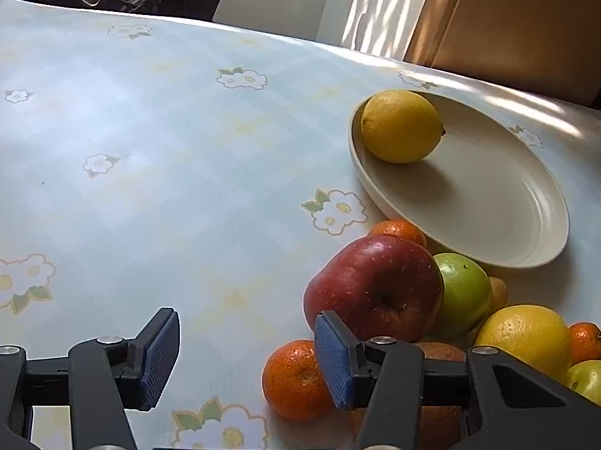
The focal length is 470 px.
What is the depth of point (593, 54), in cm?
51.4
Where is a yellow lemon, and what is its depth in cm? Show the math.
Position in the image: (401, 125)
Edges: (402, 89), (402, 163)
Apparent size = 163 - 89 = 74 px
True size ≈ 5.4 cm
Depth = focal length × true size / apparent size = 470 × 5.4 / 74 = 34.3 cm
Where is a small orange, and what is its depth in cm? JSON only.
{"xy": [296, 393], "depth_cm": 19.3}
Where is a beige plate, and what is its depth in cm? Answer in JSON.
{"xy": [480, 196], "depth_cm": 34.5}
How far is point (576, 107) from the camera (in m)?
0.539
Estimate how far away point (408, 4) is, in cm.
61.5
